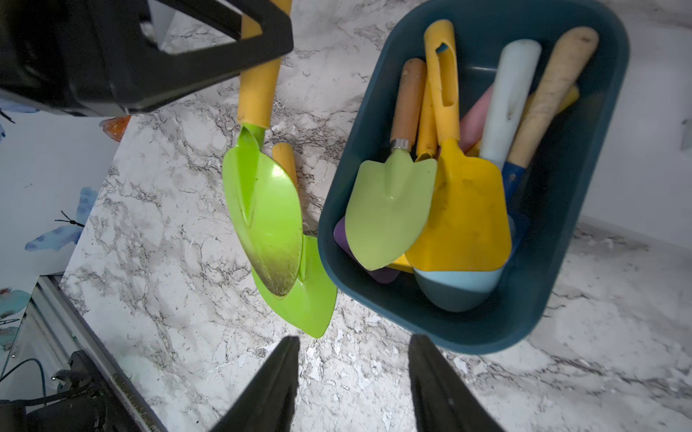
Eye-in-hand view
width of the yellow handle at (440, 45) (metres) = 0.023
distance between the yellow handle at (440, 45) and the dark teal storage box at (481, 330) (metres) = 0.217
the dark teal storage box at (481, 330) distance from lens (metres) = 0.171
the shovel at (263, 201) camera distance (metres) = 0.158
